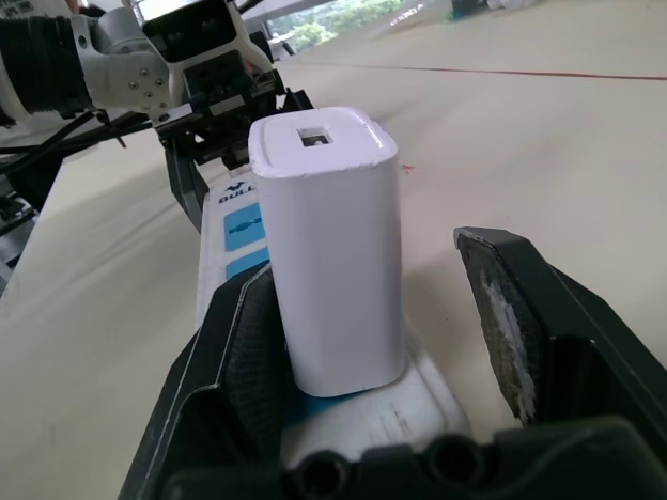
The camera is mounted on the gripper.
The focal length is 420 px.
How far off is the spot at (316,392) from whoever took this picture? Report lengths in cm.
approx. 7.8cm
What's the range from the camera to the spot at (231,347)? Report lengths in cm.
approx. 6.4cm
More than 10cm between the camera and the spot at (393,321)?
no
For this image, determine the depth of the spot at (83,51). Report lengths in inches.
approx. 9.7in
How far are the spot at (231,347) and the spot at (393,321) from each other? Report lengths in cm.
approx. 2.9cm
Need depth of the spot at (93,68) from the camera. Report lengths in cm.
approx. 25.2cm
